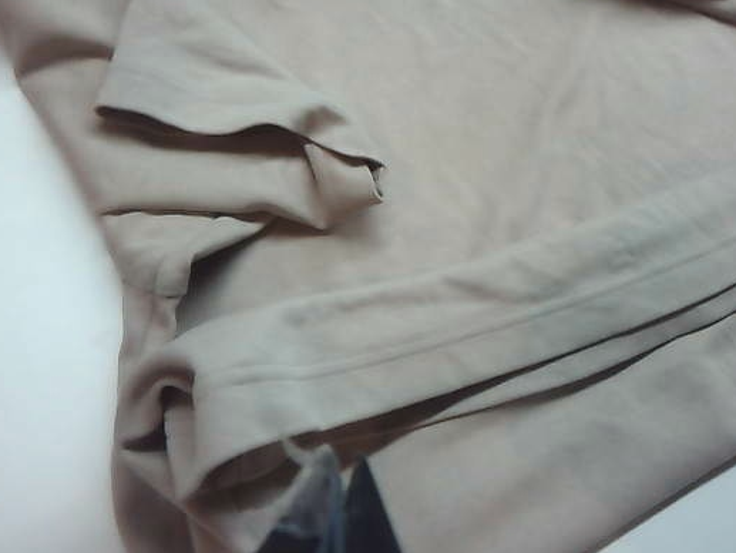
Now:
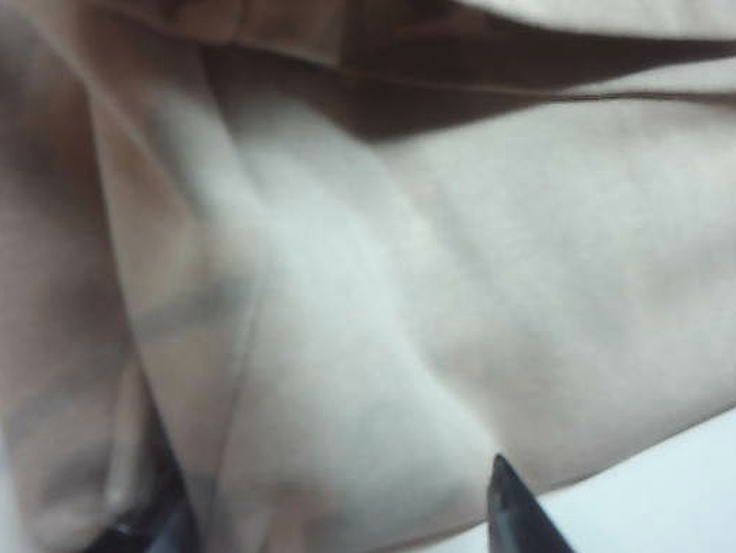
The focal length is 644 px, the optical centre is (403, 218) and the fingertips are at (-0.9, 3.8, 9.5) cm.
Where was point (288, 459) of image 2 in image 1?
out of view
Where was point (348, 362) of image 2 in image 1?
out of view
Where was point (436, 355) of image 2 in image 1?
out of view
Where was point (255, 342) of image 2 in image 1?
out of view
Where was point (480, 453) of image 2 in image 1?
out of view
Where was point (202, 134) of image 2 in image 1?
[232, 524]
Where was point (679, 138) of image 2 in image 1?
[482, 432]
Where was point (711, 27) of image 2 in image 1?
[478, 375]
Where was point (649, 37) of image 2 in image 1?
[443, 393]
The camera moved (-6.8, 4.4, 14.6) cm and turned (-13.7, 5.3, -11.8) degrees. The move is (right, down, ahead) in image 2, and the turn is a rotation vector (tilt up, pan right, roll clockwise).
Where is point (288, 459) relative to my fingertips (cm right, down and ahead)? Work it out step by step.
Match in image 1: out of view, so can't triangulate
Estimated depth ≈ 9.6 cm
Right of the camera = (x − centre x) × depth / focal length = (288 − 403) × 9.6 / 644 = -1.7 cm
Down from the camera = (y − centre y) × depth / focal length = (459 − 218) × 9.6 / 644 = 3.6 cm
Offset = (right, down, depth) − fingertips = (-1.7, 3.6, 9.6) − (-0.9, 3.8, 9.5) = (-0.8, -0.2, 0.1) cm
Would closing now pinch that exact spot? yes
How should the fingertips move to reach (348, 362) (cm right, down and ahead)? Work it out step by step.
Match in image 1: out of view, so can't triangulate
Estimated depth ≈ 10.4 cm
Right of the camera = (x − centre x) × depth / focal length = (348 − 403) × 10.4 / 644 = -0.9 cm
Down from the camera = (y − centre y) × depth / focal length = (362 − 218) × 10.4 / 644 = 2.3 cm
Offset = (right, down, depth) − fingertips = (-0.9, 2.3, 10.4) − (-0.9, 3.8, 9.5) = (0.0, -1.5, 0.9) cm
Would closing now pinch that exact spot? no
